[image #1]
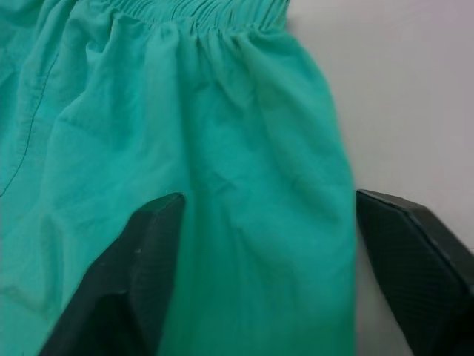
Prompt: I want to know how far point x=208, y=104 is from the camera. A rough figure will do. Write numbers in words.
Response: eleven centimetres

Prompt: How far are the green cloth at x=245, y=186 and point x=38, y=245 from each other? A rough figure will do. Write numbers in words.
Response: nine centimetres

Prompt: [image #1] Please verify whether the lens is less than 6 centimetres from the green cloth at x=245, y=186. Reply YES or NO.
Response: NO

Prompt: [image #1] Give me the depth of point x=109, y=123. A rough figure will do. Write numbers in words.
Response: thirteen centimetres

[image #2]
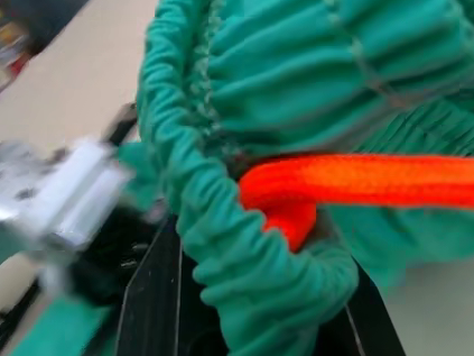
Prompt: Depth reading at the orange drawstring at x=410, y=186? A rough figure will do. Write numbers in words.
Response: six centimetres

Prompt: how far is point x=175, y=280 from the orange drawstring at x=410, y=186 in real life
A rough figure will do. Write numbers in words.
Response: three centimetres

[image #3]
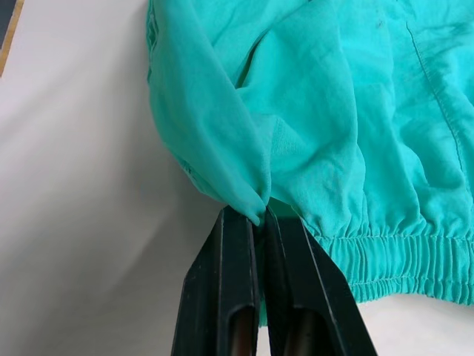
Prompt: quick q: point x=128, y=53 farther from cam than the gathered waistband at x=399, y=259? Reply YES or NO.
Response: YES

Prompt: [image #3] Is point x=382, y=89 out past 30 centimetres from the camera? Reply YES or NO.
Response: NO

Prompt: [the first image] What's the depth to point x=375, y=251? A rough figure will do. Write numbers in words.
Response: eight centimetres

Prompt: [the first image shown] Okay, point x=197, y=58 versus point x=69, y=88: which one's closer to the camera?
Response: point x=197, y=58

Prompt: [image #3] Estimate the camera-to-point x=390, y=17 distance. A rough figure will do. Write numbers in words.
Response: seventeen centimetres

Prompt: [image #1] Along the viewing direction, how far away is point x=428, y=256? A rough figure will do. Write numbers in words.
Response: six centimetres

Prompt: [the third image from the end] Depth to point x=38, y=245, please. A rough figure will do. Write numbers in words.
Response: eleven centimetres

